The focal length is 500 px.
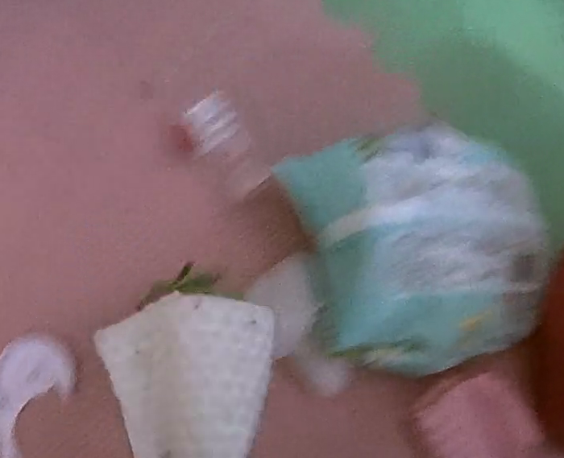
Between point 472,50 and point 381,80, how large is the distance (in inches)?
5.70

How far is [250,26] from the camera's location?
1.119ft

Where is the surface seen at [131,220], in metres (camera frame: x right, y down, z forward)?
(-0.081, -0.006, 0.261)

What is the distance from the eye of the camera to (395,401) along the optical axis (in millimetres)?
283

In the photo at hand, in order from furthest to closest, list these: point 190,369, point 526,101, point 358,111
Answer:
point 526,101 > point 358,111 > point 190,369

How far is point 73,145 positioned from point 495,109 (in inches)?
13.92

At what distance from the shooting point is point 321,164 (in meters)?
0.267

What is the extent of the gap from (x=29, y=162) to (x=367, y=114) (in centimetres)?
22.7

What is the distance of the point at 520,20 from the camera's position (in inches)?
20.22

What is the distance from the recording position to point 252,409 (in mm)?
117

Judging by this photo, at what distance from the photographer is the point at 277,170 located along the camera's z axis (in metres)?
0.269

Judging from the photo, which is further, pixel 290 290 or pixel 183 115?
pixel 183 115

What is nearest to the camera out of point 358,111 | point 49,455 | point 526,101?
point 49,455

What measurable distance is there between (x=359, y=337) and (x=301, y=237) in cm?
7.4

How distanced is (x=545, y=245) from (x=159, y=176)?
27.1 cm

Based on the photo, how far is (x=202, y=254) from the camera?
268 millimetres

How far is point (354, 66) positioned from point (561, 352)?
253 mm

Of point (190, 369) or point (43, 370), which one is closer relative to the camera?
point (190, 369)

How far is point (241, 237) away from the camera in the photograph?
0.280 m

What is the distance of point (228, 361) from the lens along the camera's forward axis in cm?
11.6

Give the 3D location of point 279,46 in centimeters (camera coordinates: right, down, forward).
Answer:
(0.2, -13.3, 34.3)

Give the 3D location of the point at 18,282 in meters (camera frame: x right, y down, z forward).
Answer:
(-0.134, 0.023, 0.228)

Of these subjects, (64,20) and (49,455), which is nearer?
(49,455)
